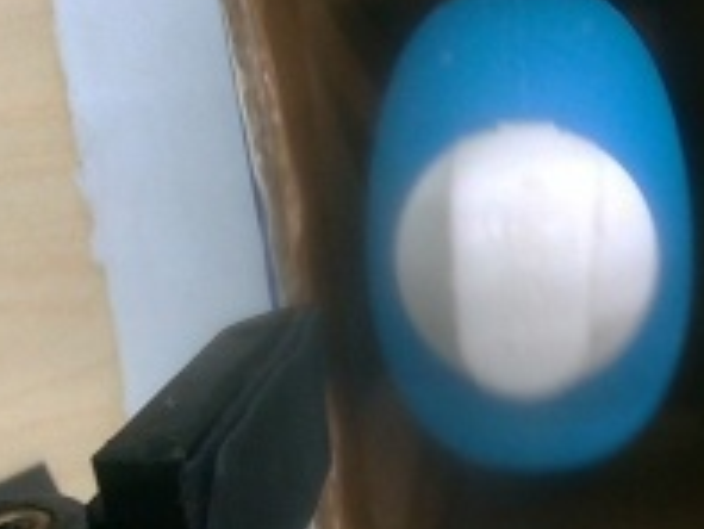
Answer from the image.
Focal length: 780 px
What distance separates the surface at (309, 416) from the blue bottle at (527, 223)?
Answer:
3.5 centimetres
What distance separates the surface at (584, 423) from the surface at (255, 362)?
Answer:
5.5 centimetres
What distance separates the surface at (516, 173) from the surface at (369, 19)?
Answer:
14.0 centimetres
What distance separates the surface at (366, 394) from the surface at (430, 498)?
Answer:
3.8 centimetres
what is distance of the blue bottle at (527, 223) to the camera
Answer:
8.9 centimetres
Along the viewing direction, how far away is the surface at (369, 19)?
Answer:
21.9 centimetres
